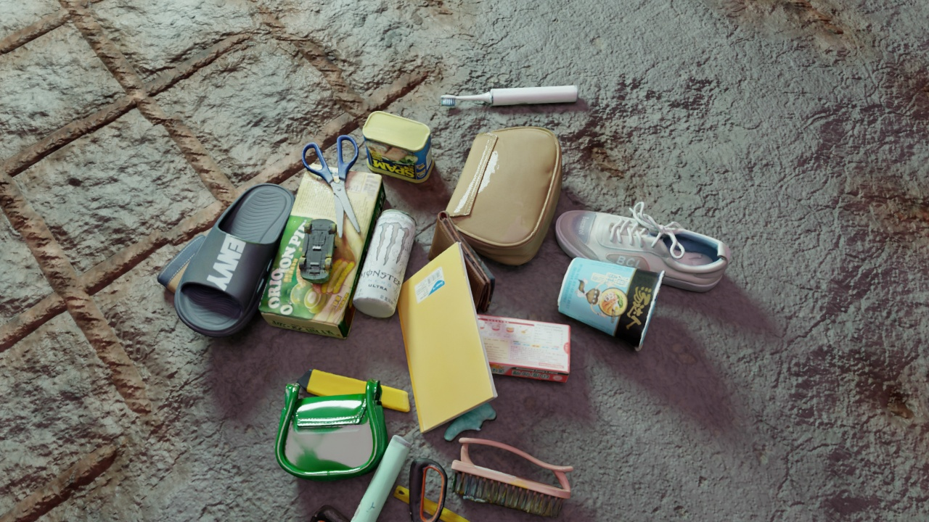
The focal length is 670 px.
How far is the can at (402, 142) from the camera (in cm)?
99.6
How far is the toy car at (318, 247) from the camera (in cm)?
87.6
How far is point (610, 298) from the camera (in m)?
0.83
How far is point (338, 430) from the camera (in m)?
0.78
